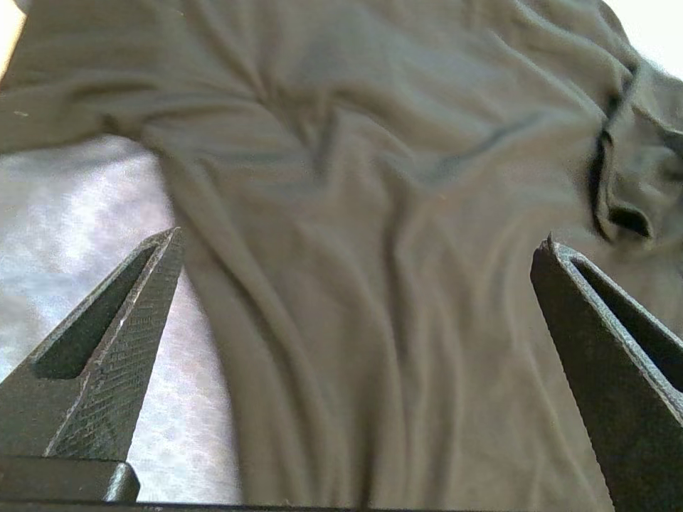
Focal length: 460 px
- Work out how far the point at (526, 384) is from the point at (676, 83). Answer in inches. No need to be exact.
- 14 inches
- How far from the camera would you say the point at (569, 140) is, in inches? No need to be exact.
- 14 inches
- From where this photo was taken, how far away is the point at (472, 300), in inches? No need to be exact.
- 11 inches
